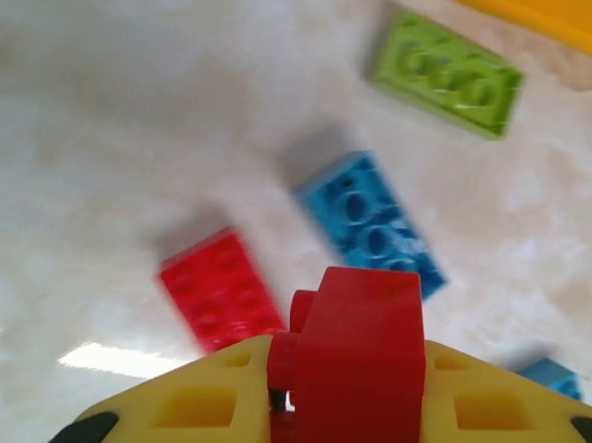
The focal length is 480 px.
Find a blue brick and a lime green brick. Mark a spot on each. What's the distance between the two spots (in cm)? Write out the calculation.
Blue brick: pixel (349, 199), depth ≈ 18.0 cm
Lime green brick: pixel (429, 66), depth ≈ 19.7 cm
Offset across the image ≈ 6.4 cm
Depth offset = 19.7 - 18.0 = 1.7 cm
Total distance = sqrt(offset across the image^2 + depth offset^2) = sqrt(6.4^2 + 1.7^2) = 6.6 cm
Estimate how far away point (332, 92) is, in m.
0.195
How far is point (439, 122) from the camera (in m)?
0.211
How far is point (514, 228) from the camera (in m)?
0.226
